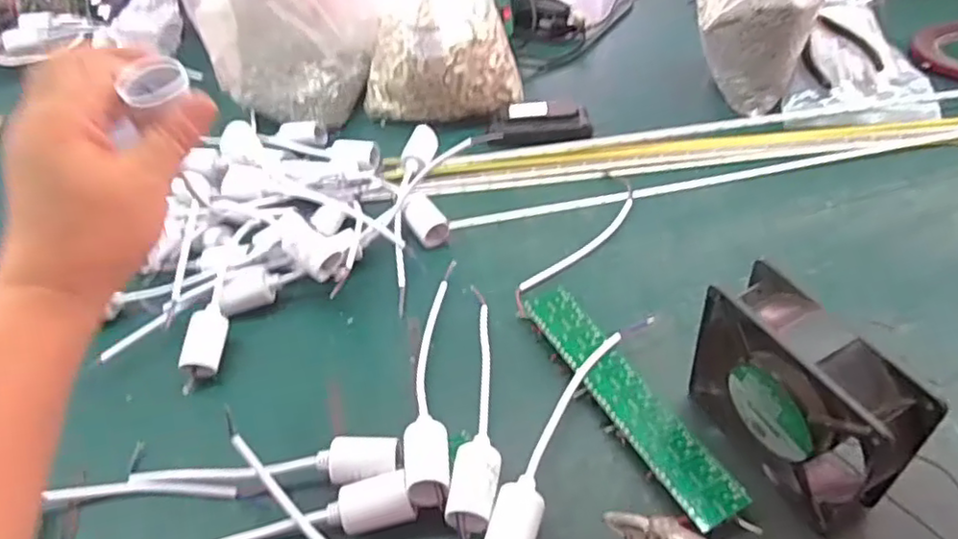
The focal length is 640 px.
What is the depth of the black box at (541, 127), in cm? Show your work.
Endpoints: (489, 130), (589, 119)
Real size ~ 10.5 cm
Size in the image = sqrt((589 - 489)**2 + (130 - 119)**2) = 101 px
Depth = focal length * real size / size in the image = 640 * 10.5 / 101 = 66.5 cm
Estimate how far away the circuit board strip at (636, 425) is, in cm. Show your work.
Endpoints: (531, 296), (732, 520)
Real size ~ 21.0 cm
Size in the image = sqrt((732 - 531)**2 + (520 - 296)**2) = 301 px
Depth = focal length * real size / size in the image = 640 * 21.0 / 301 = 44.7 cm
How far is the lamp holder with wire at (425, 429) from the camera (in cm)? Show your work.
Endpoints: (450, 264), (442, 509)
Real size ~ 17.8 cm
Size in the image = sqrt((450 - 442)**2 + (509 - 264)**2) = 245 px
Depth = focal length * real size / size in the image = 640 * 17.8 / 245 = 46.5 cm
